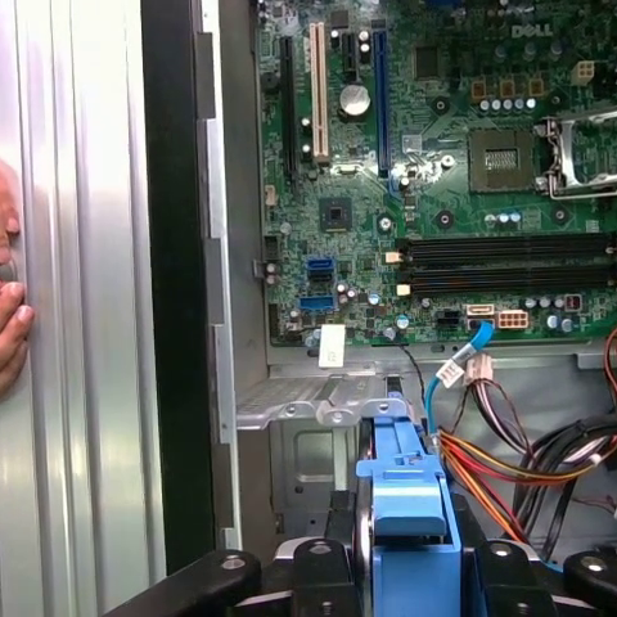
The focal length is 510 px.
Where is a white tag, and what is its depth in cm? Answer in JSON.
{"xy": [332, 346], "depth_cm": 27.8}
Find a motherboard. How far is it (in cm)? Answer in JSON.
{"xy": [423, 219], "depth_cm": 33.3}
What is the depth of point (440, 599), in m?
0.116
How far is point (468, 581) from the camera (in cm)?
11.7
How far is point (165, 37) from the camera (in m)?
0.180
